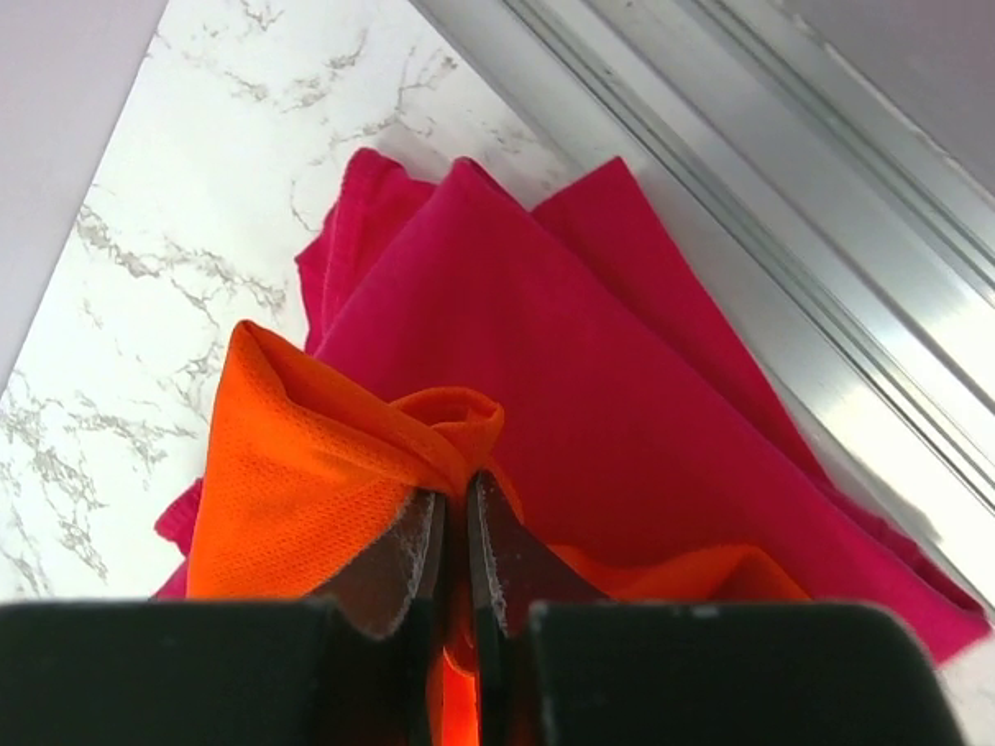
How far must the arm move sideways so the gripper is aligned with the orange cloth located at <314, 460>? (in inches) Return JSON. Count right as positive.
Answer: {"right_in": -1.2}
How far is the orange cloth located at <314, 460> from me, looking through this camera? (in inches) Return JSON.
Answer: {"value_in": 5.4}
